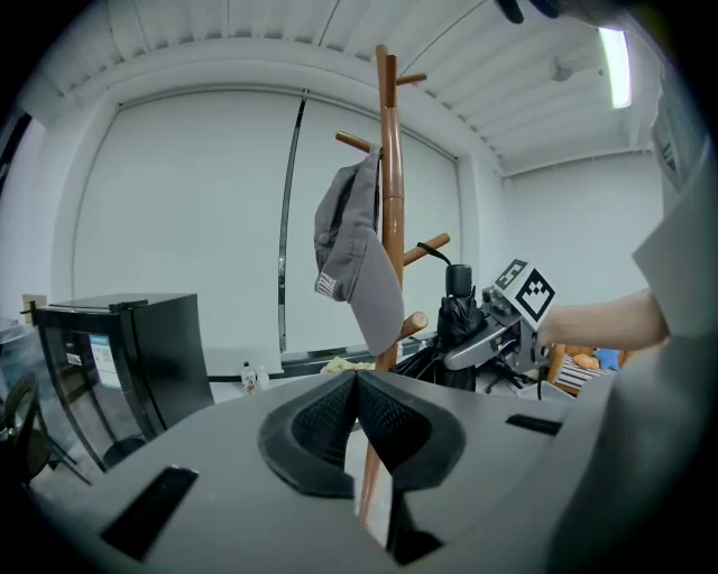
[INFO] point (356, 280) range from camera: 7.4 inches.
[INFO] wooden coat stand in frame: Yes.
